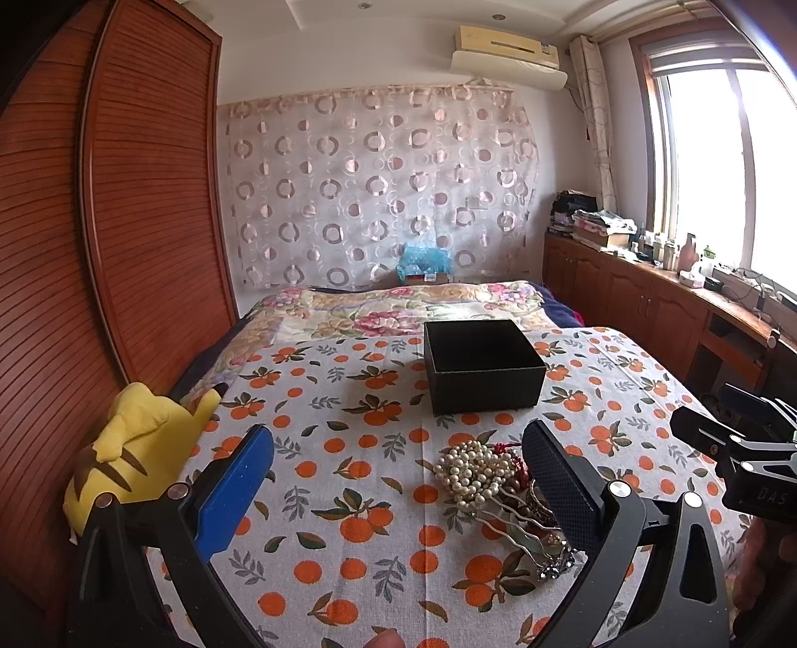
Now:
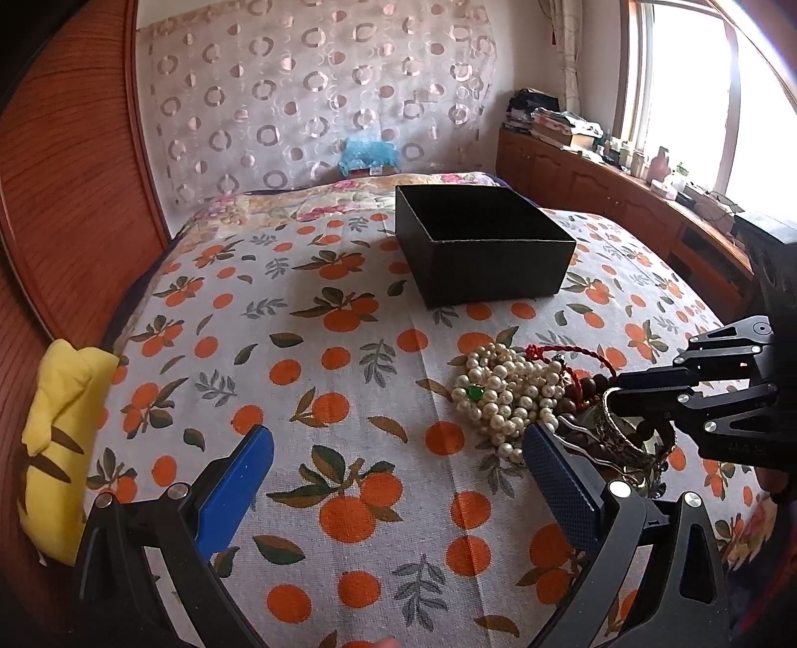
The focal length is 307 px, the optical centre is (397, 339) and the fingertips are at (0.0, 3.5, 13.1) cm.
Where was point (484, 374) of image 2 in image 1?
[455, 458]
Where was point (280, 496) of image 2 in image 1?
[319, 512]
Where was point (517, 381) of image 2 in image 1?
[481, 465]
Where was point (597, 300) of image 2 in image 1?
[572, 408]
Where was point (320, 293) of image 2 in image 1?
[363, 398]
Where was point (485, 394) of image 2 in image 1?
[452, 469]
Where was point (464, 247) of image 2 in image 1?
[455, 380]
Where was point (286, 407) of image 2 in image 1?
[332, 465]
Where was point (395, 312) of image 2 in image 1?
[412, 416]
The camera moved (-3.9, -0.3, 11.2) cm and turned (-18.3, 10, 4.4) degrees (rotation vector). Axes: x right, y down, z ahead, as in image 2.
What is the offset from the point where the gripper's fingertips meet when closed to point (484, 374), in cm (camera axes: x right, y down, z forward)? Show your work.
Match in image 1: (455, 458)
Lens distortion: small
Corrected for the turn = (455, 458) rotated by (18.3, -10, -4.4) degrees = (403, 351)
Shift in x = 403 − 484 = -81 px
Pixels from centre = 403 − 397 = 6 px
Depth = (focal length × move right − pixels from centre × move ahead) / shift = (307 × (-3.9) − 6 × 11.2) / (-81) = (-1197.3 − 67.2) / (-81) = -1264.5 / (-81) = 15.6 cm
Right of the camera ≈ 4.6 cm
Down from the camera ≈ 1.8 cm
From the fingertips = (right, down, depth) − fingertips = (4.6, 1.8, 15.6) − (0.0, 3.5, 13.1) = (4.6, -1.7, 2.5) cm
Between the fingers? no
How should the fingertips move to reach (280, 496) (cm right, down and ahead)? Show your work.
Match in image 1: (319, 512)
Lens distortion: too large to triangulate
Estimated depth ≈ 13.3 cm
Right of the camera ≈ -6.0 cm
Down from the camera ≈ 8.0 cm
From the fingertips = (right, down, depth) − fingertips = (-6.0, 8.0, 13.3) − (0.0, 3.5, 13.1) = (-6.0, 4.5, 0.2) cm
Between the fingers? no
